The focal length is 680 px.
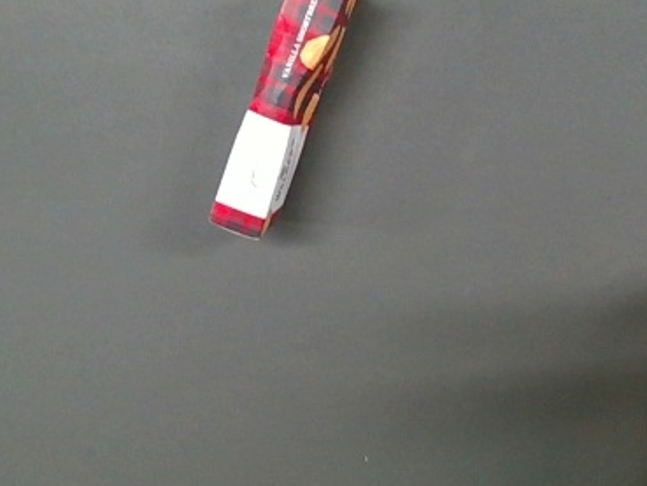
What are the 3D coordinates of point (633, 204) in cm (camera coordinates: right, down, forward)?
(28.1, -3.5, 60.1)

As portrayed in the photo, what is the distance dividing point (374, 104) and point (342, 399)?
27.8cm

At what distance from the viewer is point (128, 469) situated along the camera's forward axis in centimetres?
68.3

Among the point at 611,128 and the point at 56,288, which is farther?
the point at 56,288

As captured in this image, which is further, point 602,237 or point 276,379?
point 276,379

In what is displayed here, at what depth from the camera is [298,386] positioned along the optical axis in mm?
654

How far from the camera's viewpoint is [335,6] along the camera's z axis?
1.643 feet

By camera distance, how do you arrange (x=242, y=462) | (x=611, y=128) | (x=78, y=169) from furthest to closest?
(x=242, y=462)
(x=78, y=169)
(x=611, y=128)

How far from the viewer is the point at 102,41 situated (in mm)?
606

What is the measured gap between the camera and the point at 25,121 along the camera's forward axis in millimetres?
623

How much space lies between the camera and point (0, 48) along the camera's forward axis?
0.613 metres

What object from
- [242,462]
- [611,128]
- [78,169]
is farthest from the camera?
[242,462]

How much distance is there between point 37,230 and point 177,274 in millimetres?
132

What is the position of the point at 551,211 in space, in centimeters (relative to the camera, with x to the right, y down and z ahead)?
(20.7, -2.8, 60.7)

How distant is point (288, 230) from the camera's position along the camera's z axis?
626 mm

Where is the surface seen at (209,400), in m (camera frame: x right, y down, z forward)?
(-0.111, 0.155, 0.663)

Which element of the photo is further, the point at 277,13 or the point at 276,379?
the point at 276,379

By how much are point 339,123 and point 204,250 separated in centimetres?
16.8

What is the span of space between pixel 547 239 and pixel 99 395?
0.454 metres

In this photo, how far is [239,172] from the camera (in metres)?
0.519

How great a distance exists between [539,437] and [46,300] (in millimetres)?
493

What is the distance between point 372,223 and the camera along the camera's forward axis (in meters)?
0.620

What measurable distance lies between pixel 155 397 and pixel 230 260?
159mm
